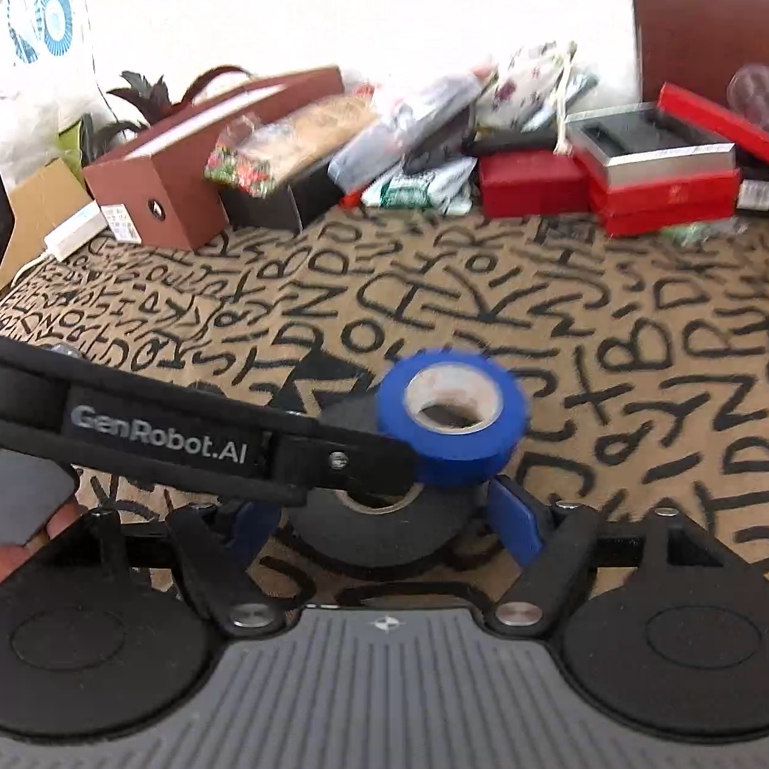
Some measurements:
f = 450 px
### camera frame is x right, y down, z forward. where is the blue tape roll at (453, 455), in metres?
(0.023, 0.028, 0.154)

